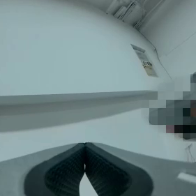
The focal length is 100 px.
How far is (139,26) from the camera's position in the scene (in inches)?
81.66

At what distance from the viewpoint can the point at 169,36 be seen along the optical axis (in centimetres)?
166.7

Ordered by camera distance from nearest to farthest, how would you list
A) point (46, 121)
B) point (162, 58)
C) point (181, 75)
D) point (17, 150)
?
1. point (17, 150)
2. point (46, 121)
3. point (181, 75)
4. point (162, 58)

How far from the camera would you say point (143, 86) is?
1.052 meters

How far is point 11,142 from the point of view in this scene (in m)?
0.427

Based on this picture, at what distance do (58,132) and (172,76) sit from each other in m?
2.057

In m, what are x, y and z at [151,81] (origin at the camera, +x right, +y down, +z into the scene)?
(0.659, -0.200, 1.226)

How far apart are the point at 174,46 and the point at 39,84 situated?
225.0 cm

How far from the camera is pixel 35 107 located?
57.0 centimetres

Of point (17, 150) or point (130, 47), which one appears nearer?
point (17, 150)

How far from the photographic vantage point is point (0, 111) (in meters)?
0.442

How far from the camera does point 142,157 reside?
0.077 meters

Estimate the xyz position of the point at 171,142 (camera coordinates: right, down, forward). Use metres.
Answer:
(1.052, 0.618, 1.297)

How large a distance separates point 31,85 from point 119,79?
2.142 ft

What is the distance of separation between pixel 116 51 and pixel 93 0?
1.139m

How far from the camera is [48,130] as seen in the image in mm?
565

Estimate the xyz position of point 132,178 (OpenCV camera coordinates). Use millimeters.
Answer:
(23, 51, 58)

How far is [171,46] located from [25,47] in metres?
2.270

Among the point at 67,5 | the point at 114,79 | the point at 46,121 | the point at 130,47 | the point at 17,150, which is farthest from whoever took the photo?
the point at 130,47

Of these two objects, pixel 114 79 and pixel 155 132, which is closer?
pixel 114 79

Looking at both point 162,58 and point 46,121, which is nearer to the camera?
point 46,121

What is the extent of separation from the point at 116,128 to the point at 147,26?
2353 mm

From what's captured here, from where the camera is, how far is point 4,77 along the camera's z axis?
1.259 feet
